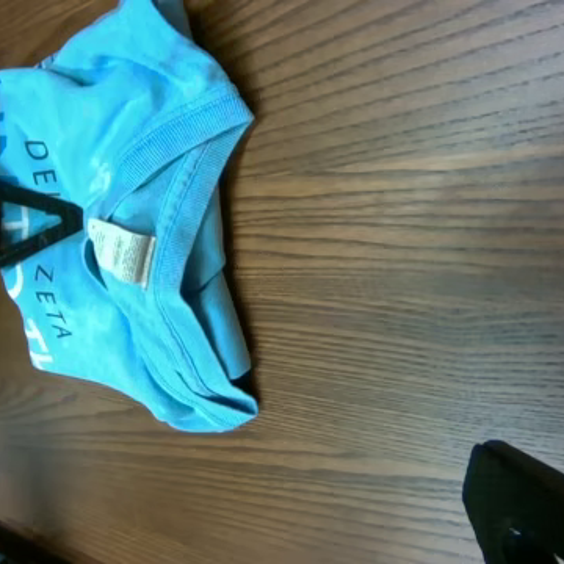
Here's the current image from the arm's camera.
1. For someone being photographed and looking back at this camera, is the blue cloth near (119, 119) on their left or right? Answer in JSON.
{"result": "right"}
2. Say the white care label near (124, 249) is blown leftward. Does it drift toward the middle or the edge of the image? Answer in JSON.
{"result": "the edge"}
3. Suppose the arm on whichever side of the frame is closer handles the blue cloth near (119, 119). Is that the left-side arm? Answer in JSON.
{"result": "yes"}
